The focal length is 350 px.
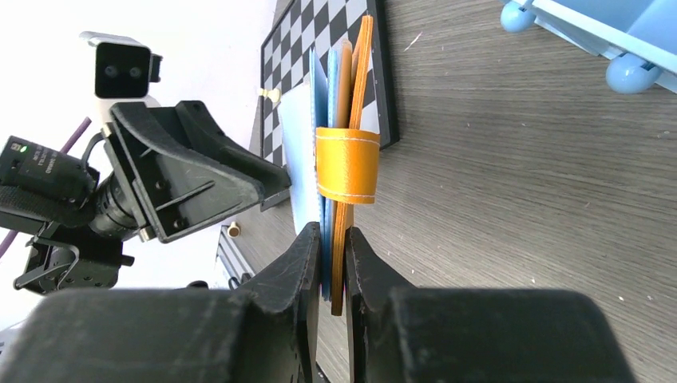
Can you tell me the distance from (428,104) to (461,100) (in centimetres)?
3.6

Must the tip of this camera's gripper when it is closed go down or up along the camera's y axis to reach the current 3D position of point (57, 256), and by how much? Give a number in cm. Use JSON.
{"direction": "down", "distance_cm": 4.1}

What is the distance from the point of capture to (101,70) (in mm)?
244

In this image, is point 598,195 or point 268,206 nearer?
point 598,195

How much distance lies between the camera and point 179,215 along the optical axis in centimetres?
24.0

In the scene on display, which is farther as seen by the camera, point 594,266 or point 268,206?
point 268,206

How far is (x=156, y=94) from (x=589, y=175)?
2.271 feet

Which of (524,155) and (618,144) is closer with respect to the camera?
(618,144)

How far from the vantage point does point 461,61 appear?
27.9cm

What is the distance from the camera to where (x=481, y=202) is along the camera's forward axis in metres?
0.252

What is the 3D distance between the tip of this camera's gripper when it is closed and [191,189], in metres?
0.129

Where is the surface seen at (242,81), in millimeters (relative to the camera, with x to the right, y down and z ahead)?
(-206, -232, 722)

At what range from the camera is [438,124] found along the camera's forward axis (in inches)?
11.53

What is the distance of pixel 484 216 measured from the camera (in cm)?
24.9

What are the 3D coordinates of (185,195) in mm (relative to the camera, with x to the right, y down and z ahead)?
(-103, 2, 229)

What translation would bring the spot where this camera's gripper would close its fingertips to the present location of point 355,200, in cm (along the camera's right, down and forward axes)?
(0.8, -1.4, -3.4)

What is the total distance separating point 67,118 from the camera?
595 mm

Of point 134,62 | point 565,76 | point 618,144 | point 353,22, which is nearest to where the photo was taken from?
point 618,144

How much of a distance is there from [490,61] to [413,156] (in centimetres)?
9.8

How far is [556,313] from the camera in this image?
3.2 centimetres

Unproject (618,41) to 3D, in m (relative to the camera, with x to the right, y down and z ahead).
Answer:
(0.101, -0.055, 0.124)

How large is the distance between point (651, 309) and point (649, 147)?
3.19 inches

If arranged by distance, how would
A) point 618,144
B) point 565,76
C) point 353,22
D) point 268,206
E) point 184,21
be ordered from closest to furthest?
point 618,144 < point 565,76 < point 353,22 < point 268,206 < point 184,21

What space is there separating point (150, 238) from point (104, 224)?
91 mm

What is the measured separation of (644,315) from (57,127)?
787 millimetres

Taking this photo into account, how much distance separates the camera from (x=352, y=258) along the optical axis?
0.102m

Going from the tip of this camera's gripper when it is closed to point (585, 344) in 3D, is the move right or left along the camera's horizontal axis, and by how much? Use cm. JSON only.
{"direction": "right", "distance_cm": 2.5}
